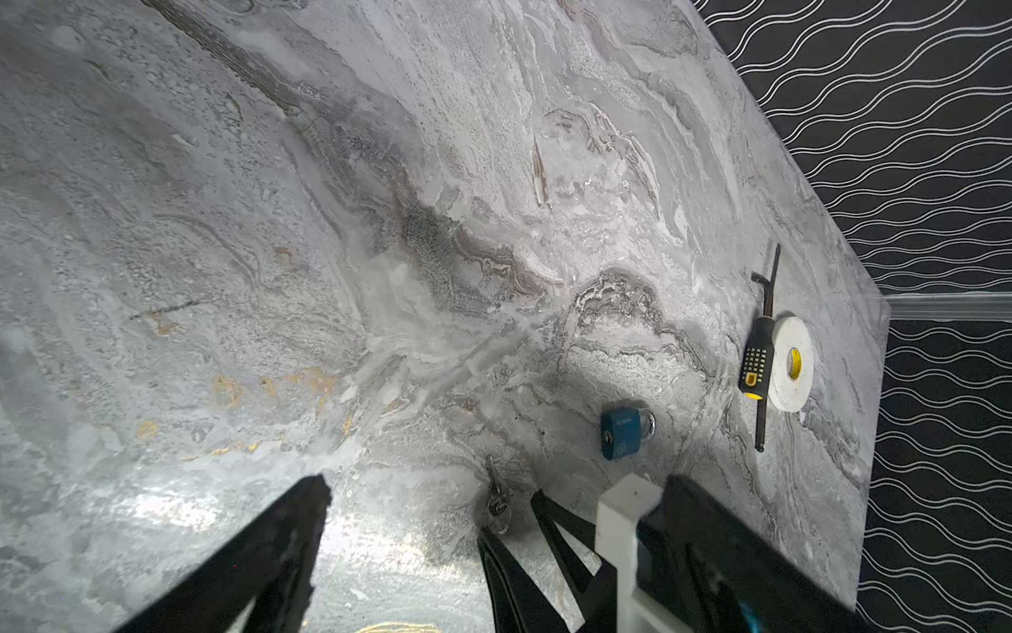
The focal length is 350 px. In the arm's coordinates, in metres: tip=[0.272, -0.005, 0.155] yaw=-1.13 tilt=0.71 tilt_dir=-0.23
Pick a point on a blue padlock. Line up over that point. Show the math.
Blue padlock: at (627, 425)
Spot straight below the gripper: (382, 398)
Gap right in the picture ≈ 0.207 m
Gap up in the picture ≈ -0.039 m
Picture right, in the arm's axes = (cos(yaw), sin(yaw)) = (cos(-1.13), sin(-1.13)) = (0.427, -0.904)
Picture up, in the arm's axes = (-sin(yaw), cos(yaw)) = (0.904, 0.427)
Move = gap right · picture right + gap up · picture up = 0.207 · (0.427, -0.904) + (-0.039) · (0.904, 0.427) = (0.053, -0.204) m
Target = tip + move = (0.272, -0.005) + (0.053, -0.204) = (0.325, -0.209) m
Length of the move = √(0.053² + (-0.204)²) = 0.211 m
Lined up before the move (within 0.02 m)? 0.211 ≥ 0.02, so no
